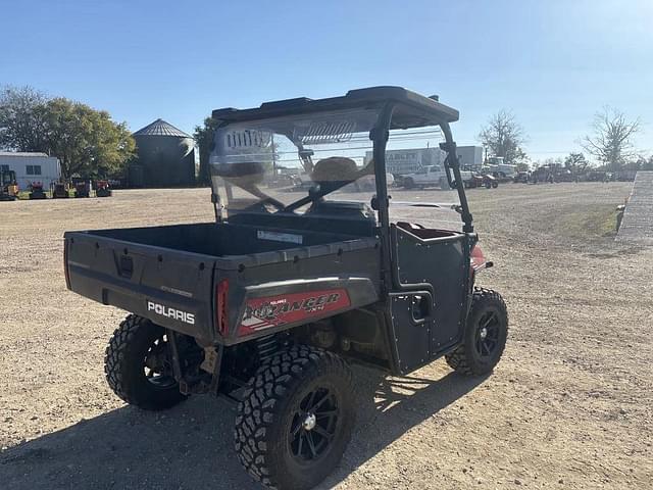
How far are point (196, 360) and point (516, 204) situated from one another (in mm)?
22157

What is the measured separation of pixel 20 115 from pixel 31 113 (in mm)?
1104

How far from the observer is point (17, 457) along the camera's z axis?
9.90 ft

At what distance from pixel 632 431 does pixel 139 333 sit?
3.41 m

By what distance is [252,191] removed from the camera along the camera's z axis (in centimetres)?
385

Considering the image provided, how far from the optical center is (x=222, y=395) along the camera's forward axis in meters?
2.99

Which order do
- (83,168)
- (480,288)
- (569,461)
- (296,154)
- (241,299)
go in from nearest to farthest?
1. (241,299)
2. (569,461)
3. (296,154)
4. (480,288)
5. (83,168)

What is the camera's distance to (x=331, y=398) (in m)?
2.85

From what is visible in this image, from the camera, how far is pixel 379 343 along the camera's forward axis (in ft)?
10.4

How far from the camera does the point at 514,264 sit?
903cm

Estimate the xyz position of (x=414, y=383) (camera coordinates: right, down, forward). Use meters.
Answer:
(0.71, 1.11, 4.05)

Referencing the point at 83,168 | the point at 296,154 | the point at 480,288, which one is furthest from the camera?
the point at 83,168

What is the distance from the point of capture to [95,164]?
148 feet

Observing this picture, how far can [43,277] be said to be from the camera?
7.70 metres

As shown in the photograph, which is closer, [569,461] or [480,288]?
[569,461]

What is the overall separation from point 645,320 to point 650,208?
11.9 meters

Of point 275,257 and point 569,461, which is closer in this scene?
point 275,257

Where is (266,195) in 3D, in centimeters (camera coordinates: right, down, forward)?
(-45, -37, 377)

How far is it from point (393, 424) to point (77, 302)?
180 inches

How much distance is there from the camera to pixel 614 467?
3.00m

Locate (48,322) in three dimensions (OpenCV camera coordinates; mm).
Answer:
(-3038, 842, 5508)

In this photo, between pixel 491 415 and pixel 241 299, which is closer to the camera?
pixel 241 299

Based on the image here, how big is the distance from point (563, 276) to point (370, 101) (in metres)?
6.25
